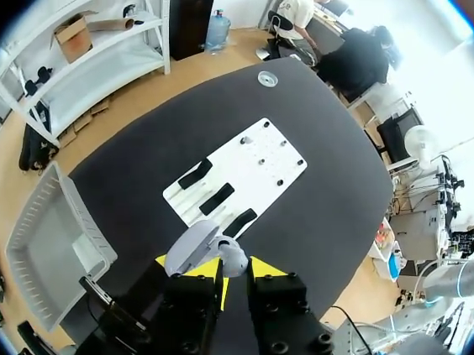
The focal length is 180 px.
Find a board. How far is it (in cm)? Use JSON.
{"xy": [251, 168], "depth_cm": 37.0}
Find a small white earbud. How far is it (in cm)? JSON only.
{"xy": [233, 249], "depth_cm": 11.4}
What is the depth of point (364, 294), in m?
1.14
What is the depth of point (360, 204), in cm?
45.3
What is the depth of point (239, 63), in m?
1.39
